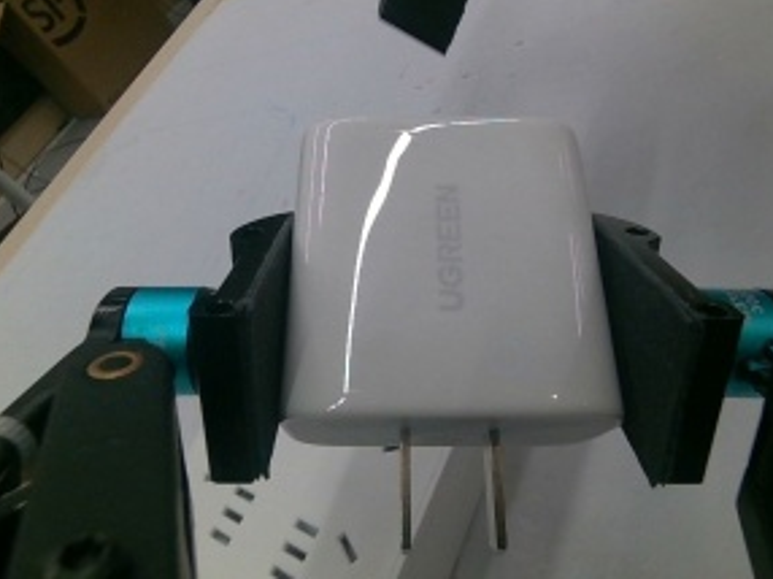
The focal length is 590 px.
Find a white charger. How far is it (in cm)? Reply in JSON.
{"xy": [452, 350], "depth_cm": 7.8}
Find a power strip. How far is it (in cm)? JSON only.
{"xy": [309, 523], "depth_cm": 15.8}
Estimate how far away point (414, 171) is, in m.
0.087
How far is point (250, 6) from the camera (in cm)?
51.3
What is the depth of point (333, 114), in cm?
34.1
